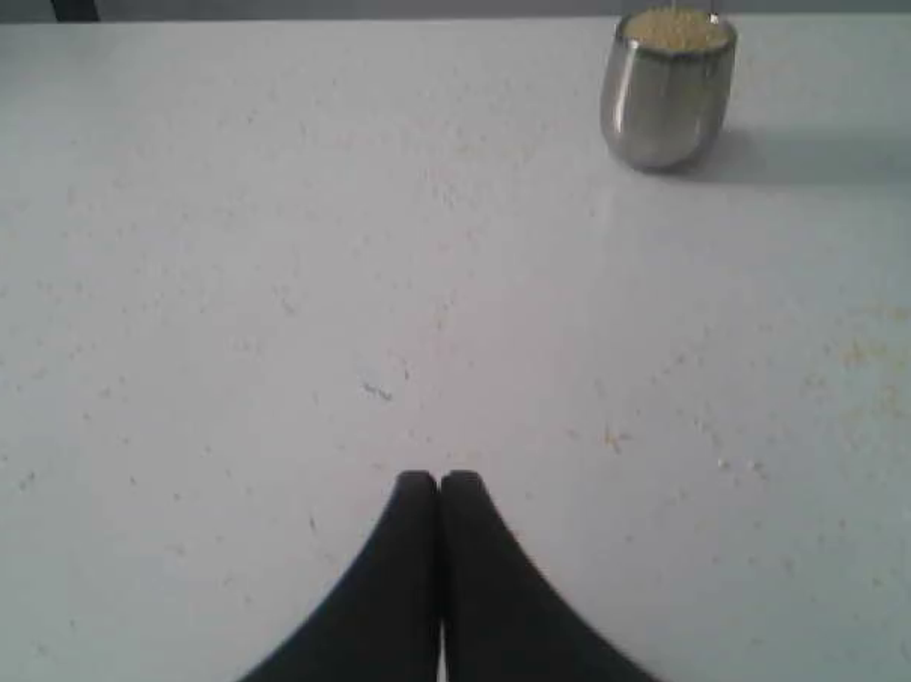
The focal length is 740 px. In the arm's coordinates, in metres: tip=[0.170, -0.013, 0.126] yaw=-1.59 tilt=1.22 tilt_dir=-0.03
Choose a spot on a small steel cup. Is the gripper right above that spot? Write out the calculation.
Small steel cup: at (664, 98)
Spot straight below the gripper: below the image
Error right in the image: about 0.137 m
Error up in the image: about 0.339 m
Image right, in the arm's axes = (cos(yaw), sin(yaw)) = (cos(-1.59), sin(-1.59)) = (-0.019, -1.000)
Image up, in the arm's axes = (-sin(yaw), cos(yaw)) = (1.000, -0.019)
Move = error right * image right + error up * image up = 0.137 * (-0.019, -1.000) + 0.339 * (1.000, -0.019) = (0.336, -0.143) m
Goal = tip + move = (0.170, -0.013) + (0.336, -0.143) = (0.506, -0.156) m
Distance to move = sqrt(0.336^2 + (-0.143)^2) = 0.365 m
Lined up (within 0.02 m)? 0.365 >= 0.02, so no
